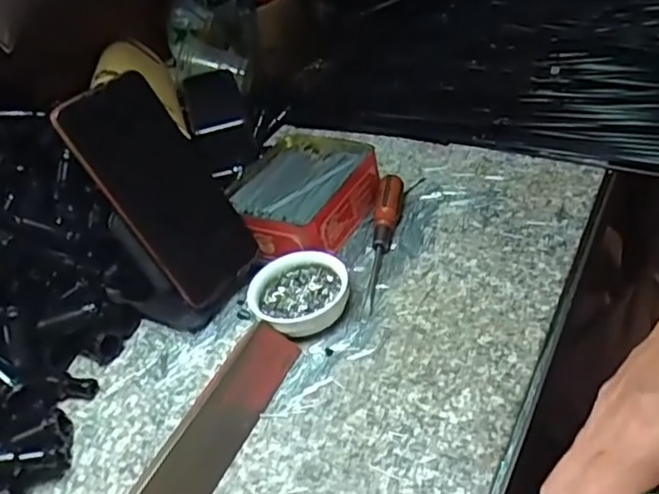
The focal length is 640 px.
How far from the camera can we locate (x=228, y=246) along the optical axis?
0.546m

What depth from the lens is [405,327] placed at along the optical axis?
459 mm

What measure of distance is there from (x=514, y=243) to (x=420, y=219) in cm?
8.7

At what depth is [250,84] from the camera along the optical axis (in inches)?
31.58

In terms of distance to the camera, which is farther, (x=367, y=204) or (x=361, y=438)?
(x=367, y=204)

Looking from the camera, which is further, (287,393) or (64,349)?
(64,349)

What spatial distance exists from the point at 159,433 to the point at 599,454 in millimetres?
282

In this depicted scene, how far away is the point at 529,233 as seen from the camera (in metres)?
0.510

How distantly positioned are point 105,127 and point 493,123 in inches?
14.08

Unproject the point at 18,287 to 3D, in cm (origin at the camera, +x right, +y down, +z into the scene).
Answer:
(-22.1, 2.9, 48.1)

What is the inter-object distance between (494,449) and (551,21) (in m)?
0.460

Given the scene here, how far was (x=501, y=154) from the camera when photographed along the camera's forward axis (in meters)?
0.605

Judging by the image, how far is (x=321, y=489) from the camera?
1.232ft

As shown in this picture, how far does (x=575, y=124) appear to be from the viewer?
596 mm

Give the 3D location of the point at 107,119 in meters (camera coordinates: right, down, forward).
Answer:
(-0.161, -0.094, 0.485)

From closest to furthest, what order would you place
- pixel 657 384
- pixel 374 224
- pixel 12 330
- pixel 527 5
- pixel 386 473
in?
1. pixel 657 384
2. pixel 386 473
3. pixel 12 330
4. pixel 374 224
5. pixel 527 5

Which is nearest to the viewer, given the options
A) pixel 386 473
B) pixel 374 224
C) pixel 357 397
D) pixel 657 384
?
pixel 657 384

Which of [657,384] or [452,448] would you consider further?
[452,448]

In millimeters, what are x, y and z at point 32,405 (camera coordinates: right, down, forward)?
(-196, 106, 447)

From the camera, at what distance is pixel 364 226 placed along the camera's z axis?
558mm

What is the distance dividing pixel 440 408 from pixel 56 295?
31.8 cm

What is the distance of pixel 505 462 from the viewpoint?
0.364 m

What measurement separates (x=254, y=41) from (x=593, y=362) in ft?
2.084
